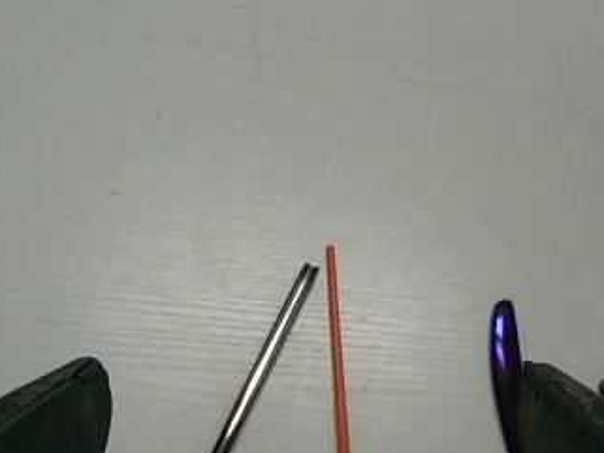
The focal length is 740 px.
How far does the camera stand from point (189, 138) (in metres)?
0.42

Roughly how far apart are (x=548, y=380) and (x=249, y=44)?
1.166 ft

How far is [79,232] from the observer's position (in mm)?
400

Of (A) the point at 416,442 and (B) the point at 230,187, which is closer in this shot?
(A) the point at 416,442

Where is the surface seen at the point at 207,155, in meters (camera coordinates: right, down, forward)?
(-0.052, -0.039, 0.422)

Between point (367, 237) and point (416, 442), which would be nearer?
point (416, 442)

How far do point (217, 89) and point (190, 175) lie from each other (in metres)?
0.06

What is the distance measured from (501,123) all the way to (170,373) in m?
0.24

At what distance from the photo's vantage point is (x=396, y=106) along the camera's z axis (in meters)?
0.45

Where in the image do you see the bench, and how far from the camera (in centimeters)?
(127,61), 43.4 centimeters

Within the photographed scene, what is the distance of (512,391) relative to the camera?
0.40m

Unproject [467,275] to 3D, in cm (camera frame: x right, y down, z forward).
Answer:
(9.5, 2.8, 41.7)

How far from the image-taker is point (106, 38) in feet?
1.44

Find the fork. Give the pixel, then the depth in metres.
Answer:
(243, 399), 0.376 metres

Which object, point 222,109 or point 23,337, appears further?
point 222,109

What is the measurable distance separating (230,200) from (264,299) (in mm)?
59

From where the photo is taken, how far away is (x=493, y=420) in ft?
1.29

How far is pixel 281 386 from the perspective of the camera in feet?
1.27

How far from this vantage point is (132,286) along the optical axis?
0.39 meters
